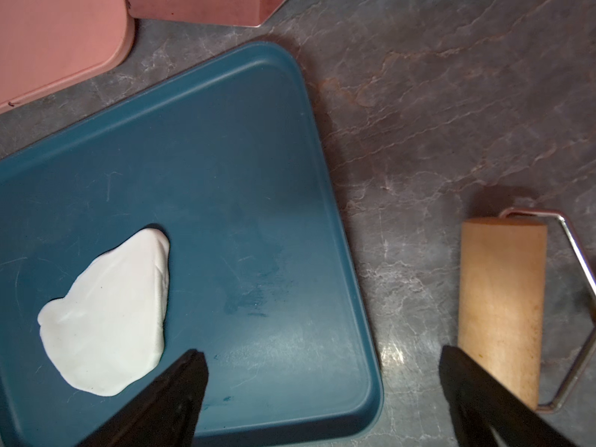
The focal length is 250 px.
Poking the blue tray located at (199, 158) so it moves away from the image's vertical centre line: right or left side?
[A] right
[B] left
A
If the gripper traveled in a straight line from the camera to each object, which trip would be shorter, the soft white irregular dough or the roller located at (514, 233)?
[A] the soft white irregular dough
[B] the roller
B
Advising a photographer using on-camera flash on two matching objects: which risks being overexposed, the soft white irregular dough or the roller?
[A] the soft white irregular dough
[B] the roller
B
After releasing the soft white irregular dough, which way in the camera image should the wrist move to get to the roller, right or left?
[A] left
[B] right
B
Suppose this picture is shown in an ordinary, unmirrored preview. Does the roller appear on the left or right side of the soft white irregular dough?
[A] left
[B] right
B
